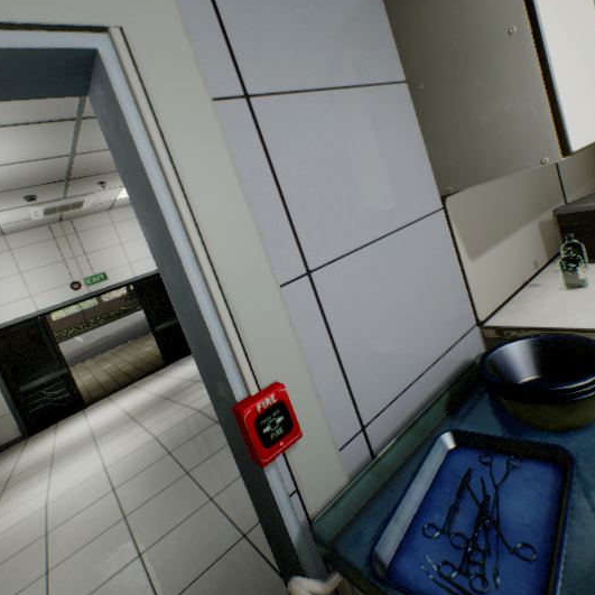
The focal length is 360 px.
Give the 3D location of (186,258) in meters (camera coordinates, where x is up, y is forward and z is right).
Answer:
(0.09, 0.80, -0.25)

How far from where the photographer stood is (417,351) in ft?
4.10

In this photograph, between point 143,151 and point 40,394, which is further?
point 40,394

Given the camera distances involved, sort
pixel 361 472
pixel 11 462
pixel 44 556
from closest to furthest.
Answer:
pixel 361 472
pixel 44 556
pixel 11 462

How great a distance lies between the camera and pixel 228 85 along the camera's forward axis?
0.86 meters

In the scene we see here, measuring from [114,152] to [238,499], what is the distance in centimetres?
234

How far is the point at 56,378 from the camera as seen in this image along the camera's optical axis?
762 centimetres

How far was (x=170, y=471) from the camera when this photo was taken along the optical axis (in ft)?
10.1

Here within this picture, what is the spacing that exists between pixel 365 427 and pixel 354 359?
205 millimetres

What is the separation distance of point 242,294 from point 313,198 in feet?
1.19

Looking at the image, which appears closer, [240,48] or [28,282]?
[240,48]

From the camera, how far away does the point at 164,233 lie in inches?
31.9

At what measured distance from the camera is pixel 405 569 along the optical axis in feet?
2.62

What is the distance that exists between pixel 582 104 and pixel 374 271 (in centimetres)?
84

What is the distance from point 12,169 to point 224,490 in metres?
4.28

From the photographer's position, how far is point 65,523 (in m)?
2.88

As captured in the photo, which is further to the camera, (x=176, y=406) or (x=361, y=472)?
(x=176, y=406)

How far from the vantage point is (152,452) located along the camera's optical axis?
11.5ft

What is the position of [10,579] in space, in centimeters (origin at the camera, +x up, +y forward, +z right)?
(-188, 248, -192)

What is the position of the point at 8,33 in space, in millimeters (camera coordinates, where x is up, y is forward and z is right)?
(484, 613, -529)

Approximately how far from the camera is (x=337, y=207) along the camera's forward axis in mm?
1064

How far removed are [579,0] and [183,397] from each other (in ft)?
16.9

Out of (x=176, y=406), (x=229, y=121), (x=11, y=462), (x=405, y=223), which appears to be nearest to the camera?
(x=229, y=121)
